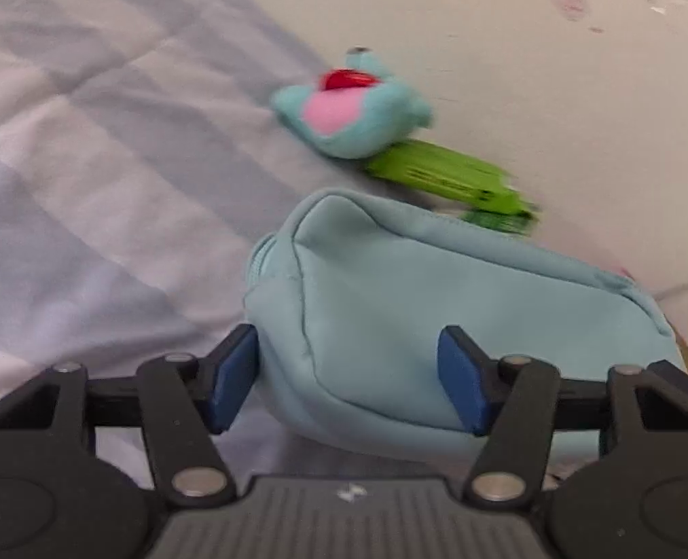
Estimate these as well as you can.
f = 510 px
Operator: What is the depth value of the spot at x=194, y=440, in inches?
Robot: approximately 2.9 inches
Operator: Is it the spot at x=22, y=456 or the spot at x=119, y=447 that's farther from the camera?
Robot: the spot at x=119, y=447
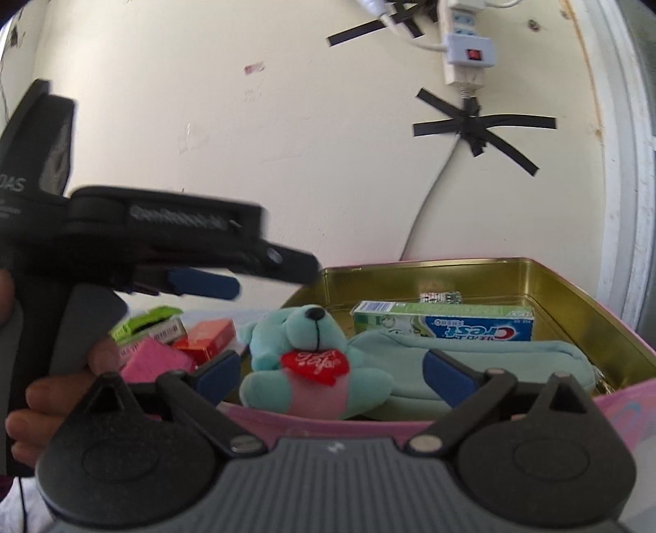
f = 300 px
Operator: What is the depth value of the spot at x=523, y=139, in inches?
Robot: approximately 13.6 inches
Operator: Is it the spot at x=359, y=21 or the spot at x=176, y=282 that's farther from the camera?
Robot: the spot at x=359, y=21
